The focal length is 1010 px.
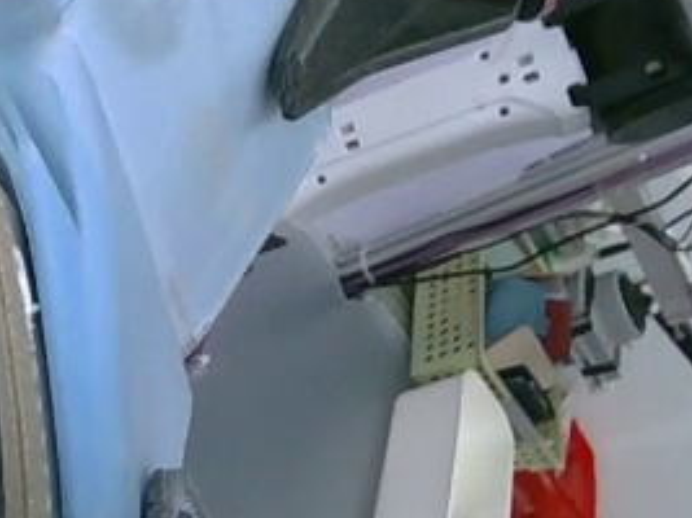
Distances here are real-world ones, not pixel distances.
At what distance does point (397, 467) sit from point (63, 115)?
0.86 meters

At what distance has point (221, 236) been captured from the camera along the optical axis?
0.560ft

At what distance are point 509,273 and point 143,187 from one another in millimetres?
1135

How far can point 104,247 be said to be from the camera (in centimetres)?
10.7

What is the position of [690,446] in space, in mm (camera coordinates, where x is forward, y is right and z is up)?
(3392, 1081, -603)

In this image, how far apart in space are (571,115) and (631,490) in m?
3.06

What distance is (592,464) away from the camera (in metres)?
3.53

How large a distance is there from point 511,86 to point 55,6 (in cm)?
49.9

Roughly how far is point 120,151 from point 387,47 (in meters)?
0.09

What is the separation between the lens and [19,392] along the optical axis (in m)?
0.09

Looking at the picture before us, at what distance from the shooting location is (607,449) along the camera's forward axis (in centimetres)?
359.7

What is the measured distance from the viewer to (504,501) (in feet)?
3.19

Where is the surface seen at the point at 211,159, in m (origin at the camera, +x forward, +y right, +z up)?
(0.159, -0.021, 0.016)

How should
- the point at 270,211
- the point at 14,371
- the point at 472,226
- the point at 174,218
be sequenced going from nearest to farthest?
the point at 14,371
the point at 174,218
the point at 270,211
the point at 472,226

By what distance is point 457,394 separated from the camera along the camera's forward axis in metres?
0.98

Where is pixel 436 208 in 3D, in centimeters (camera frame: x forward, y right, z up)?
(100.0, 8.3, 4.7)

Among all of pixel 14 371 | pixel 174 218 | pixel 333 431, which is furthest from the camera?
pixel 333 431

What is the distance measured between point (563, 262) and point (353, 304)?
0.65 metres

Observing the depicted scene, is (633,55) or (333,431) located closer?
(633,55)

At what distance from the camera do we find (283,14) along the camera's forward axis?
0.564ft

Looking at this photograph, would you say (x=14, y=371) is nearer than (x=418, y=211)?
Yes

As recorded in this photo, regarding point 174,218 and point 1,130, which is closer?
point 1,130

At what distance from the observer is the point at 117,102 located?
0.12 meters
